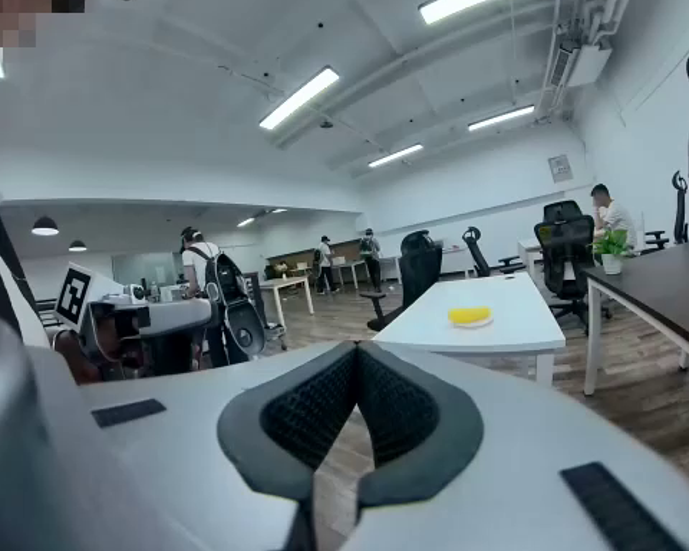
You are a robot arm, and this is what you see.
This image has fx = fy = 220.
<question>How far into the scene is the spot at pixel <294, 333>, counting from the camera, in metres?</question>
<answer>3.364 metres.</answer>
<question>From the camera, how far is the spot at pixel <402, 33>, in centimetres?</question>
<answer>161.1 centimetres.</answer>
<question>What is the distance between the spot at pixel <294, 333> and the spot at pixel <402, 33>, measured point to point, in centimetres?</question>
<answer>444.0 centimetres.</answer>
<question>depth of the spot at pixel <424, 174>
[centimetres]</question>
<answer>488.2 centimetres.</answer>
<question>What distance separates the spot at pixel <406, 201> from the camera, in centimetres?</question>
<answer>532.7 centimetres.</answer>
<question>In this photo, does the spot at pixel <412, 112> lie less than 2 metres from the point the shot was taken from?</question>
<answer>No.</answer>
